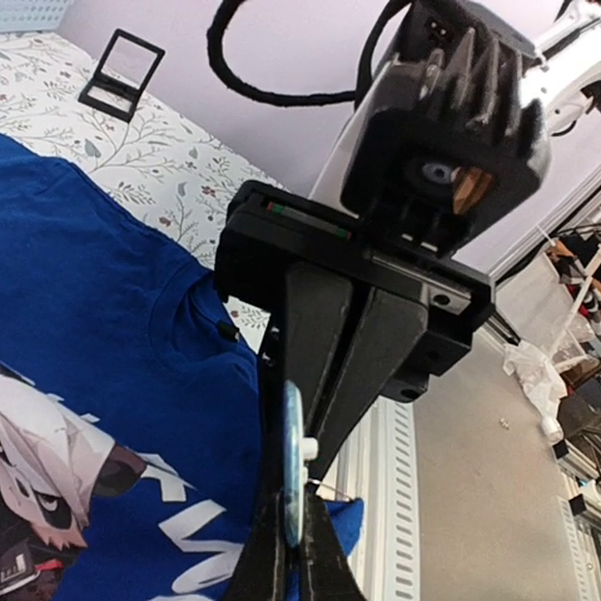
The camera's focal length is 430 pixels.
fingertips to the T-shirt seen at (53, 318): 8 inches
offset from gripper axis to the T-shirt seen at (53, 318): 6 inches to the left, then 1 inch down
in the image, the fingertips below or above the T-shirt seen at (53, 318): below
